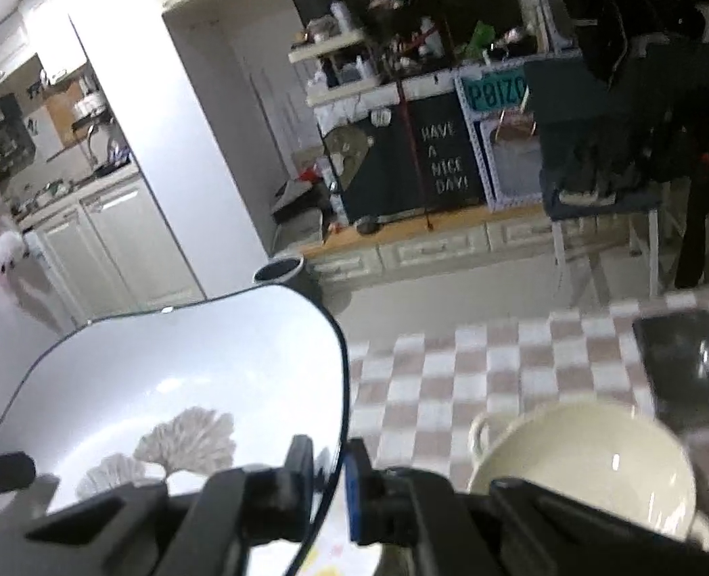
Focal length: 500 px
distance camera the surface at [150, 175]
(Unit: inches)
Roughly 86.4in from the viewpoint.
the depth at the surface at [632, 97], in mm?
Looks like 1572mm.
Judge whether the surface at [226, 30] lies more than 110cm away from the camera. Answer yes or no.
Yes.
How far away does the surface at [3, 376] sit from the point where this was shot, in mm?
Maybe 1003mm.
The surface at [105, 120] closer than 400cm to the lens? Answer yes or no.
Yes.
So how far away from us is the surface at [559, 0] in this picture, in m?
I'd estimate 1.531m.
